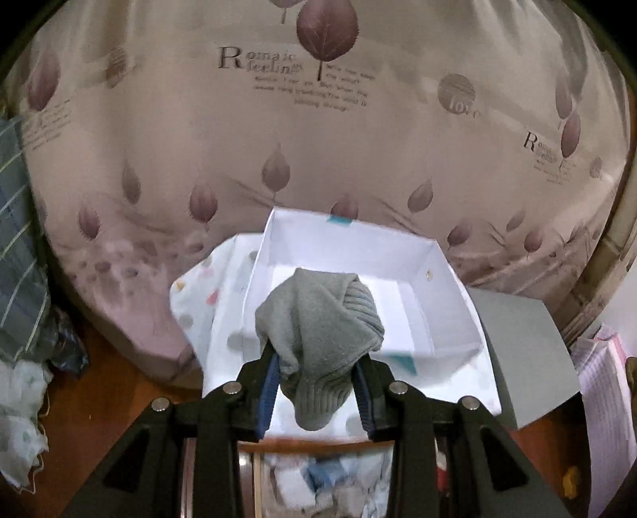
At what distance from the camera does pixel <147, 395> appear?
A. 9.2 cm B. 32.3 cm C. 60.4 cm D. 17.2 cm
C
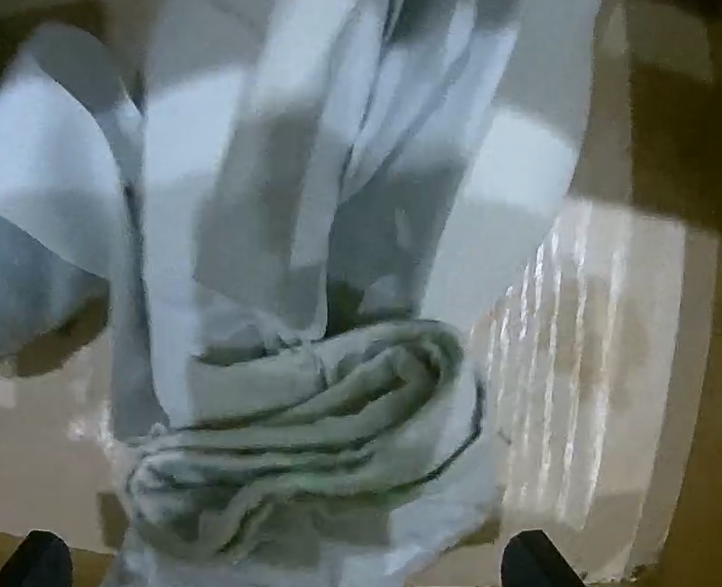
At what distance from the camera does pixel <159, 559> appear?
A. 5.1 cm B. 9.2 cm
B
